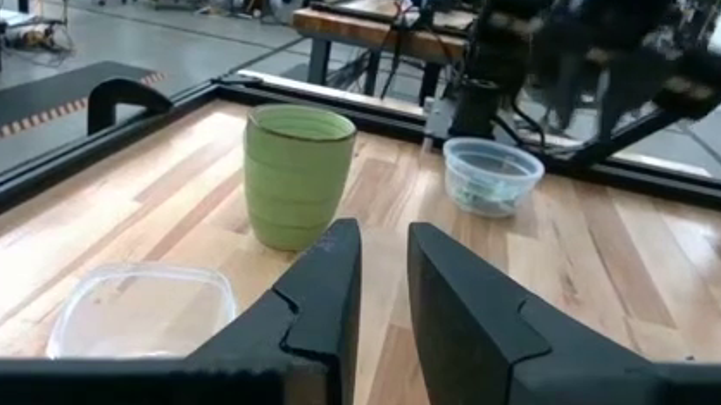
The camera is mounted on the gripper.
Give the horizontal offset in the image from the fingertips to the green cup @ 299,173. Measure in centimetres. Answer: Maybe 4.3 cm left.
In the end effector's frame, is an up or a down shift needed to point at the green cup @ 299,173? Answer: It's down in the gripper's frame.
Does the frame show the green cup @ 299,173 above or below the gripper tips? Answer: The green cup @ 299,173 appears above the gripper tips in the frame.
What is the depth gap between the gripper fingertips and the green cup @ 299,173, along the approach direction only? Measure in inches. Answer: 12.8 in from the fingertips.
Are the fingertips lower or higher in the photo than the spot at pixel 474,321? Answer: In the photo, the fingertips appear higher than the spot at pixel 474,321.
